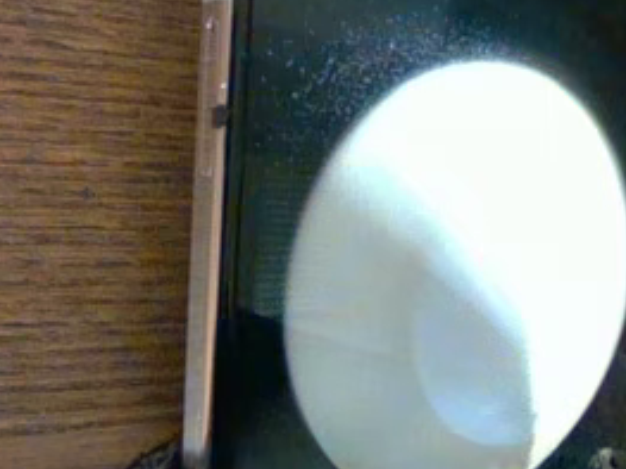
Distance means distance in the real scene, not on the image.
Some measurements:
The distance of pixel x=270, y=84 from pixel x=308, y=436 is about 4.0 cm.
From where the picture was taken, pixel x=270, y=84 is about 8.3 cm away.
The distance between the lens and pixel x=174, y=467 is 9.0 cm.
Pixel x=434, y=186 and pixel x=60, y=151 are 4.4 cm apart.
